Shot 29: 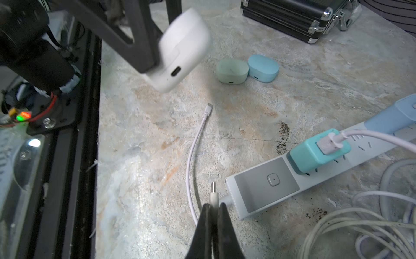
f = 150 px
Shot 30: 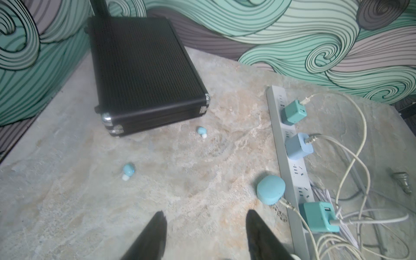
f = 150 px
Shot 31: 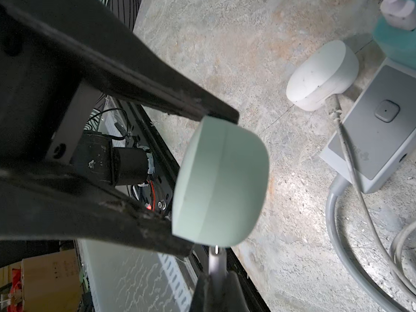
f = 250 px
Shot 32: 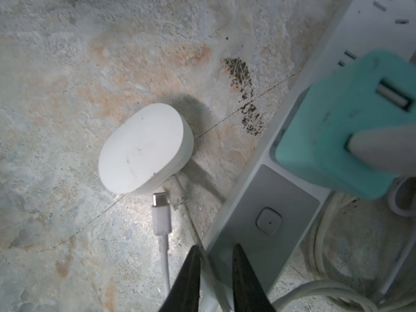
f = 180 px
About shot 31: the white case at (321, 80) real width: 37 mm
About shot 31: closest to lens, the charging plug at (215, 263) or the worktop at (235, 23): the charging plug
